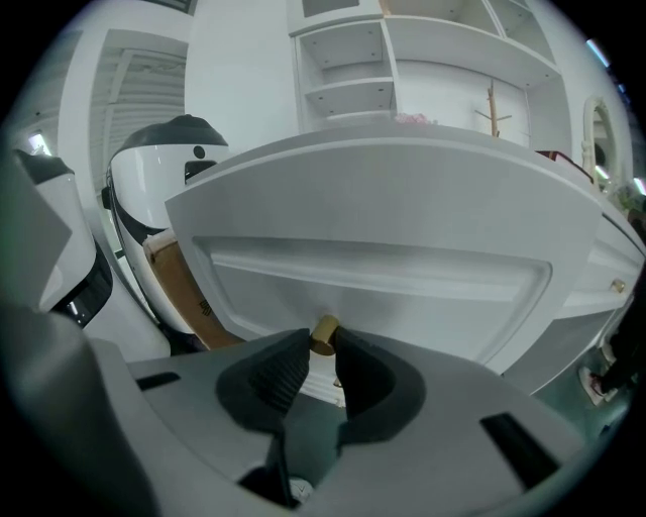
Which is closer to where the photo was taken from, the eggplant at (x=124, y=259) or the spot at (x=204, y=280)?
This image doesn't seem to have an eggplant in it.
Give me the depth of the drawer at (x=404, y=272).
88 millimetres.
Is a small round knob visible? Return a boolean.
True
